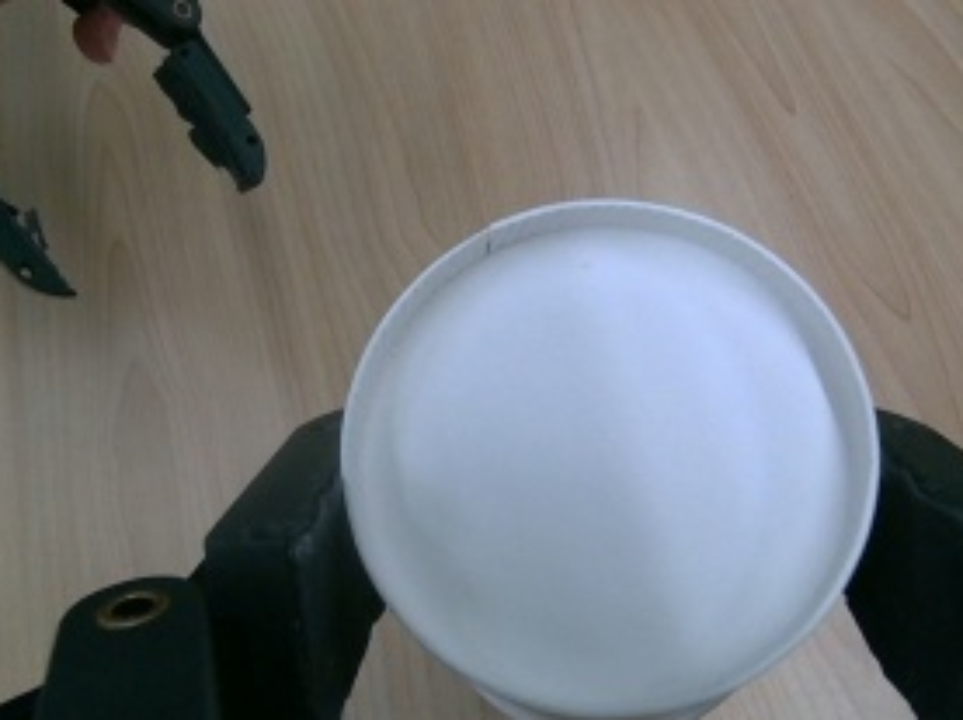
### Grasp planning: width of the white paper cup @ (610, 436) (mm)? A rough figure will do.
55 millimetres

### Find the depth of the white paper cup @ (610, 436). Answer in mm. A rough figure will do.
81 millimetres

